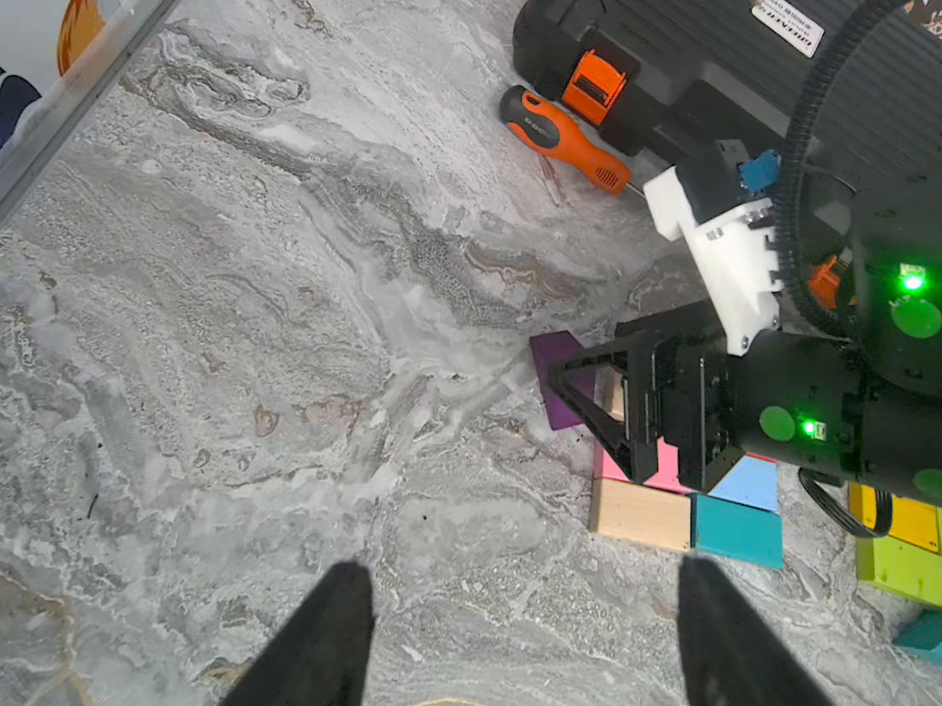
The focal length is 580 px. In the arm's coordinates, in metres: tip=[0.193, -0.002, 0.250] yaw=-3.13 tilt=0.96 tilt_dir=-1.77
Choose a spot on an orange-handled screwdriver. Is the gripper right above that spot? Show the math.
Orange-handled screwdriver: pixel (536, 120)
Where the gripper would land: (394, 582)
Error right in the image ≈ 0.070 m
Error up in the image ≈ 0.280 m
Image right, in the arm's axes = (cos(yaw), sin(yaw)) = (cos(-3.13), sin(-3.13)) = (-1.000, -0.012)
Image up, in the arm's axes = (-sin(yaw), cos(yaw)) = (0.012, -1.000)
Move = error right * image right + error up * image up = 0.070 * (-1.000, -0.012) + 0.280 * (0.012, -1.000) = (-0.067, -0.281) m
Goal = tip + move = (0.193, -0.002) + (-0.067, -0.281) = (0.126, -0.283) m
Length of the move = sqrt((-0.067)^2 + (-0.281)^2) = 0.289 m
Lined up (within 0.02 m)? 0.289 >= 0.02, so no
